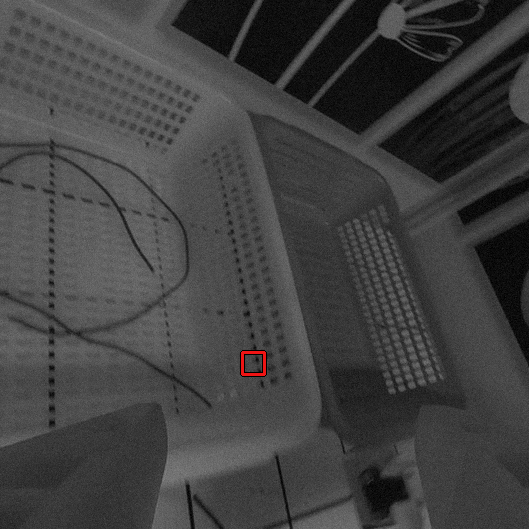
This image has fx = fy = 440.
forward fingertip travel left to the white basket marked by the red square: 224mm
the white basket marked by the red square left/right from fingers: left: 28mm
